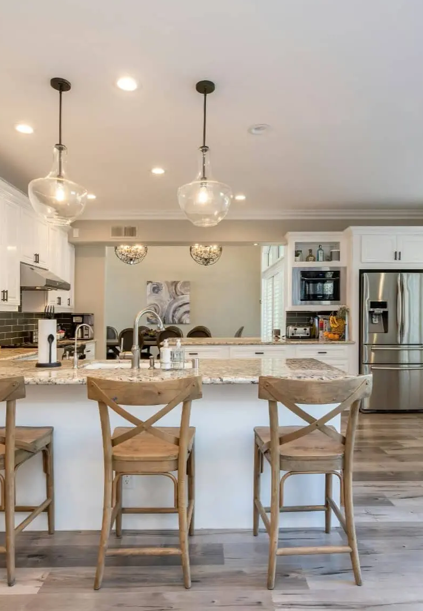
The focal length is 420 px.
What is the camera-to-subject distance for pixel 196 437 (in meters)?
2.37

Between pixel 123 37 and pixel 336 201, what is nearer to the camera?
pixel 123 37

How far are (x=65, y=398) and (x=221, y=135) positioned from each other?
225cm

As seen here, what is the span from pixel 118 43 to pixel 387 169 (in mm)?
2873

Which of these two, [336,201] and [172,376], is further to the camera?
[336,201]

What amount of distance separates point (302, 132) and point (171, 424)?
237 centimetres

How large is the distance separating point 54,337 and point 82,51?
63.4 inches

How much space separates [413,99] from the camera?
2734mm

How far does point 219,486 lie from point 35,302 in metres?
3.72

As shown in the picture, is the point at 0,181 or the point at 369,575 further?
the point at 0,181

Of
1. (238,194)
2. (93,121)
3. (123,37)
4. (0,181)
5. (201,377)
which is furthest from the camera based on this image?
(238,194)

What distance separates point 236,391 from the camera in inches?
93.5

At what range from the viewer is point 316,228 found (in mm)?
5710

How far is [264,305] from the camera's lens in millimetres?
9218

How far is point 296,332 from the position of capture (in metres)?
5.79

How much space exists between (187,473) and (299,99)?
7.87 ft

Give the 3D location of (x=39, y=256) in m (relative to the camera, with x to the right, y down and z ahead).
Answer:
(-2.00, -0.57, 4.90)

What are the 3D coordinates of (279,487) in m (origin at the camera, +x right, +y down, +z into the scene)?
(0.31, 0.82, 1.85)

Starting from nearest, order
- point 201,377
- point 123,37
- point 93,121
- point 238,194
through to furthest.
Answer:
point 201,377
point 123,37
point 93,121
point 238,194

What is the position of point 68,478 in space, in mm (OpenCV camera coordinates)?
(-798, 964, 2315)

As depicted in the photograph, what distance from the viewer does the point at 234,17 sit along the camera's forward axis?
78.7 inches

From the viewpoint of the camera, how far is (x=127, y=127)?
315cm

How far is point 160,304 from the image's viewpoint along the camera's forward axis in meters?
9.63
